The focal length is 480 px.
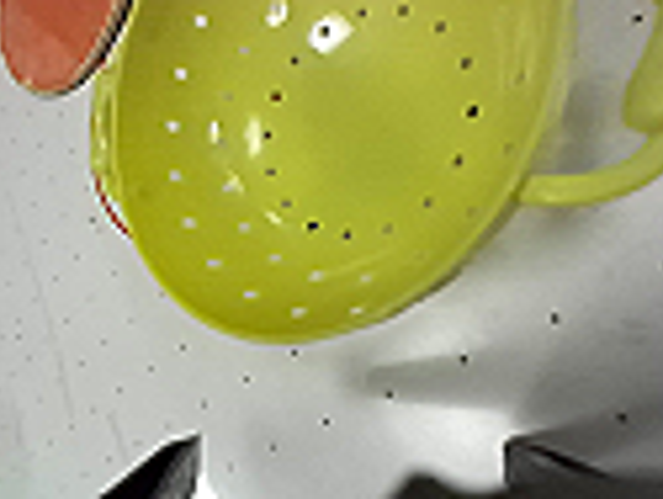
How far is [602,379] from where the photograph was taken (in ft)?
0.38

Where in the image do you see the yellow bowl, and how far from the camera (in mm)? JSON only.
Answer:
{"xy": [331, 161], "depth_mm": 152}

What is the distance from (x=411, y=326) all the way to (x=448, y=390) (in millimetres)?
20

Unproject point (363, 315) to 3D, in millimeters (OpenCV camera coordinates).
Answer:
(6, 14, 101)

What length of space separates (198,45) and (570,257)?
12.4 centimetres

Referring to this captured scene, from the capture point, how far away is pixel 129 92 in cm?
14.1

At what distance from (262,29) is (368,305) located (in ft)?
0.32

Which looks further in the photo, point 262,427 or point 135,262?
point 135,262

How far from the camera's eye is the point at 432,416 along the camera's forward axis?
13.6cm

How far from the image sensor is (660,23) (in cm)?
7.5

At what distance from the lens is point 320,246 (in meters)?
0.15

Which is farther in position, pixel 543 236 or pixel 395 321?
pixel 395 321

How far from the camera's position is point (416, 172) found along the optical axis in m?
0.14

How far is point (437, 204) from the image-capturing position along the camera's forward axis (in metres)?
0.13

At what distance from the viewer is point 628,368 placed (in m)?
0.11

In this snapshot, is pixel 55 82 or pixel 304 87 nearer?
pixel 304 87

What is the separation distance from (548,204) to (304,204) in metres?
0.09

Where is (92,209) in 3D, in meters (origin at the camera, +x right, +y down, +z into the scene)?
(-0.121, -0.020, 0.233)
